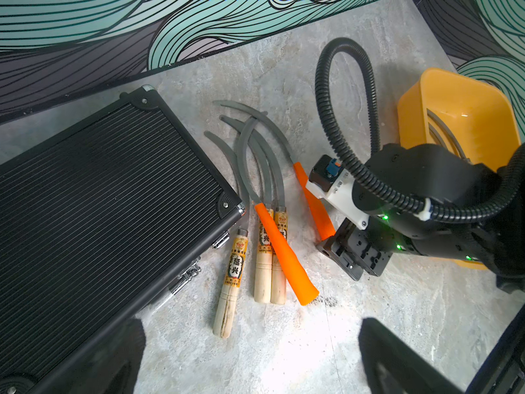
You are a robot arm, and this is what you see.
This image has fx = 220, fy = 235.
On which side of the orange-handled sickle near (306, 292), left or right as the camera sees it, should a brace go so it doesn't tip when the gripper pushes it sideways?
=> Right
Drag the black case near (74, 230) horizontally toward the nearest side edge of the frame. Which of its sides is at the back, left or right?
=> Right
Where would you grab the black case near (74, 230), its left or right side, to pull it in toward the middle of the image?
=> Right
